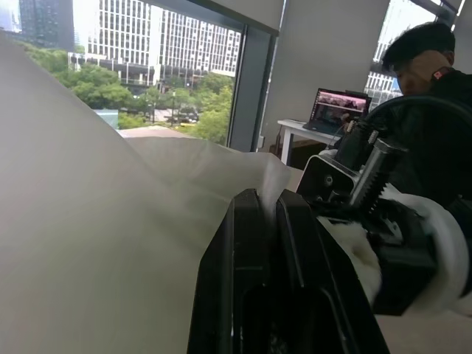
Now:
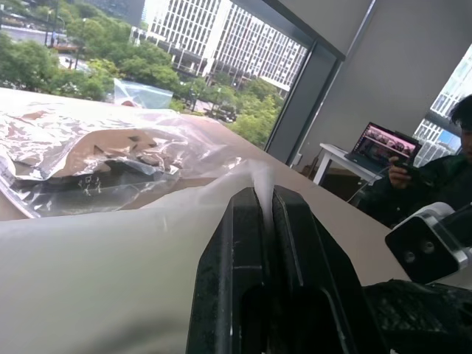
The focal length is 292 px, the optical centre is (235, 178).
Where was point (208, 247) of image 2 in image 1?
on the gripper
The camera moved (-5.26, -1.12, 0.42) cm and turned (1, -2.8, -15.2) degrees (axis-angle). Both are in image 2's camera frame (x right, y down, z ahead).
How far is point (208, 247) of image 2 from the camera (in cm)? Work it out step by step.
Same point in image 1: it moves with the camera, so can't triangulate
Depth by eye ≈ 6.9 cm
